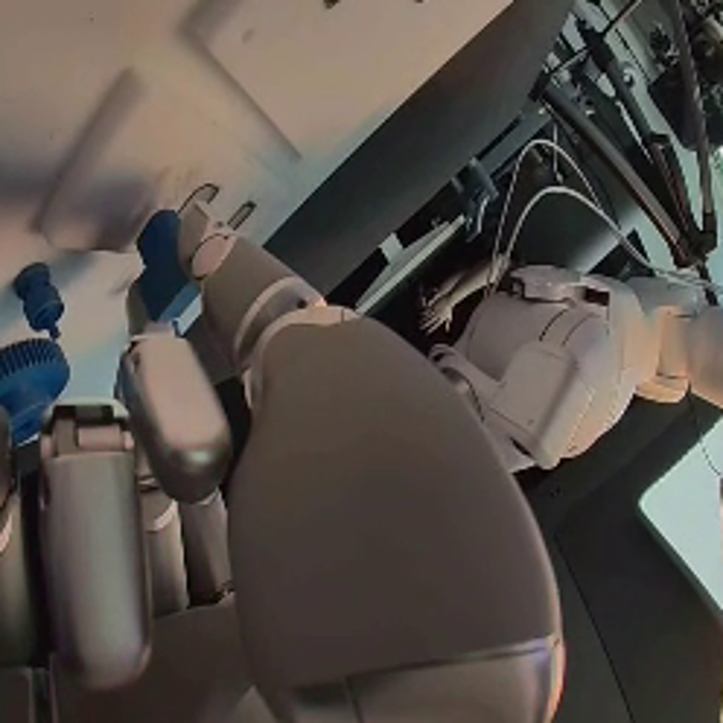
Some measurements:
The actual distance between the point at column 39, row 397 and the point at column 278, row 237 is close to 0.179 m.
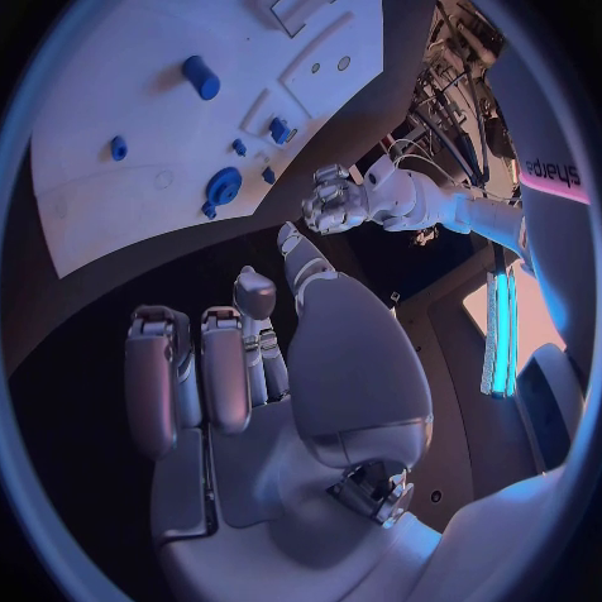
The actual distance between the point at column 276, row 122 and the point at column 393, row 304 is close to 2.566 m.
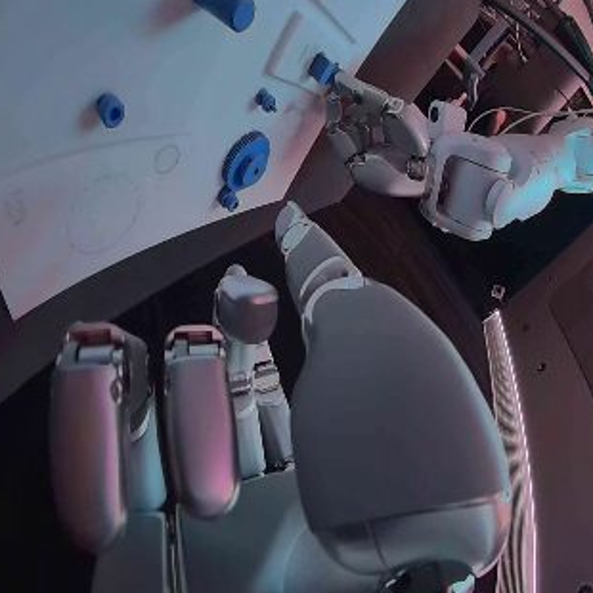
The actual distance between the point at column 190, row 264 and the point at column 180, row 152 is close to 0.165 m.
